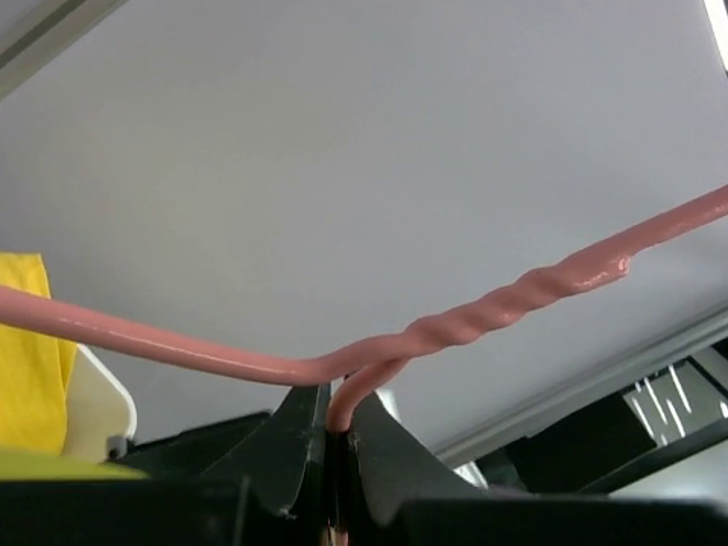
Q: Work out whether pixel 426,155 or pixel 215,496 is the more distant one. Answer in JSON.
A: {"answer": "pixel 426,155"}
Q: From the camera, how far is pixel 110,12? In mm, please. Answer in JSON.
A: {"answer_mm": 536}
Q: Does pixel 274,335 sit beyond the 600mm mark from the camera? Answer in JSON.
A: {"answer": true}
